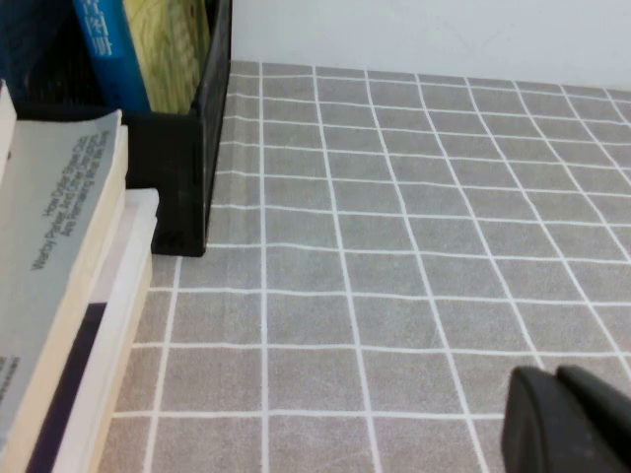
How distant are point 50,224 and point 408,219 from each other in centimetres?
24.3

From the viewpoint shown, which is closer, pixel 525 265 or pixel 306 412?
pixel 306 412

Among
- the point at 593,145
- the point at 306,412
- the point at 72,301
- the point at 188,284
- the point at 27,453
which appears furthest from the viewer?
the point at 593,145

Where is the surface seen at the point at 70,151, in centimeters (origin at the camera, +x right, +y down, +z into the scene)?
(-10.7, -4.3, 26.6)

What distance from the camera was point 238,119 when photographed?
18.78 inches

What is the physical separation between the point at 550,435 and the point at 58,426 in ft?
0.57

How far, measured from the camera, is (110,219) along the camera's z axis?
0.27m

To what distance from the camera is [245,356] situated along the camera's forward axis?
30.3 cm

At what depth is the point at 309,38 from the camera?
0.55 metres

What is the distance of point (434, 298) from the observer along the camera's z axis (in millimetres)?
353

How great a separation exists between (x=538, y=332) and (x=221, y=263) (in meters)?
0.19

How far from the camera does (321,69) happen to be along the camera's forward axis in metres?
0.56

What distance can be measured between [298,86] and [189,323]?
0.957 feet

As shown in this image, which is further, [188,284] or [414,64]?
[414,64]

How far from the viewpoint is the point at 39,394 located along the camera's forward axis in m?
0.18

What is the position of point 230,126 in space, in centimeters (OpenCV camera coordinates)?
(-6.5, -9.6, 46.8)

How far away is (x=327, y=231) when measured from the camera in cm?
38.7

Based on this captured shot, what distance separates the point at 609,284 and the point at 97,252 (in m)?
0.31

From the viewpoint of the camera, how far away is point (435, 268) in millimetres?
373

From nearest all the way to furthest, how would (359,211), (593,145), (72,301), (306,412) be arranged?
(72,301), (306,412), (359,211), (593,145)

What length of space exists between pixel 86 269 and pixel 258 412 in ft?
0.34

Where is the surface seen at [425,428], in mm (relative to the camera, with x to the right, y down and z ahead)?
(53, 85, 285)

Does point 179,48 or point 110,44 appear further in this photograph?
point 179,48
